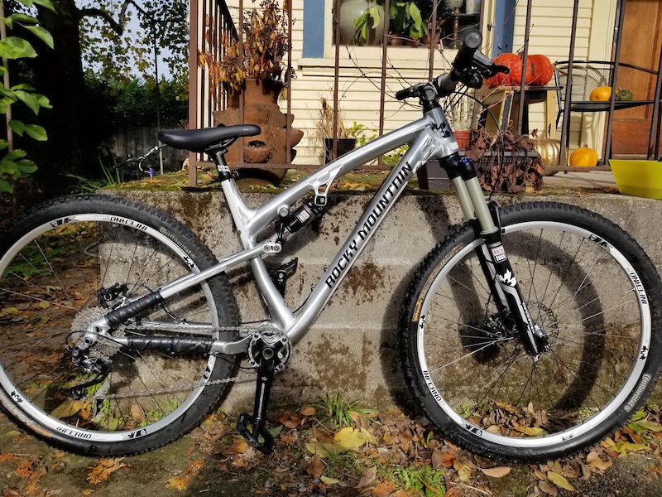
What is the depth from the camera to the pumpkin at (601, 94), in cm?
325.0
